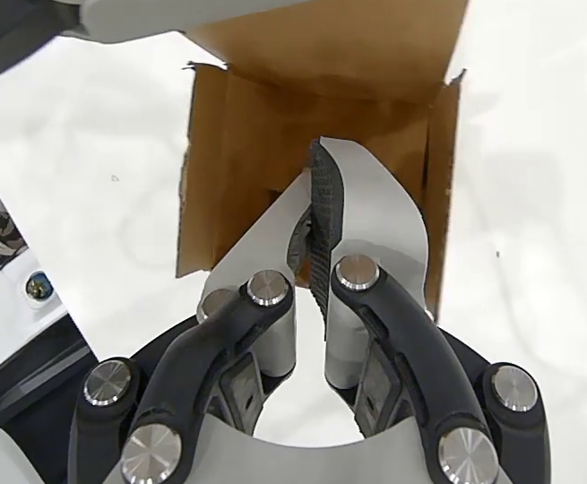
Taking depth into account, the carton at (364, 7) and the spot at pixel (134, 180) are twenty-two centimetres apart.
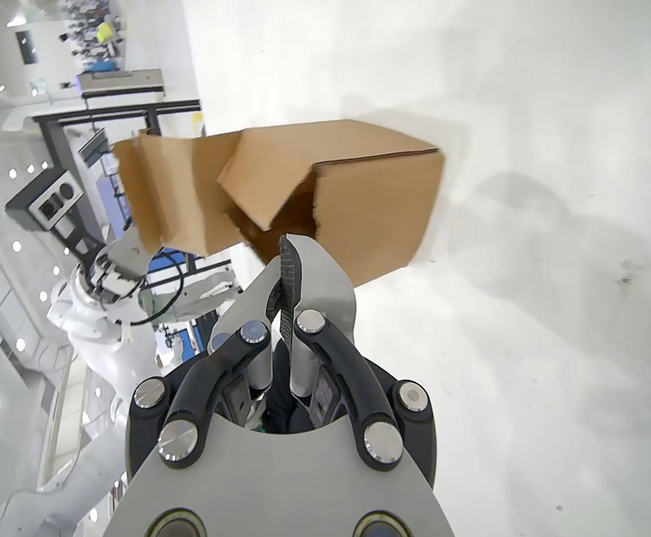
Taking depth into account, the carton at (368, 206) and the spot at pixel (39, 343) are six hundred eight centimetres apart.
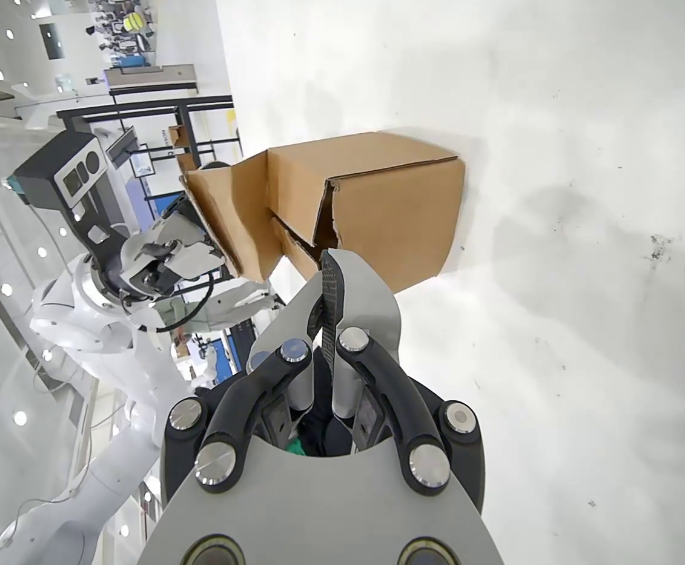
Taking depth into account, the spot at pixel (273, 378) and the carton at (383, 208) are ten centimetres apart.
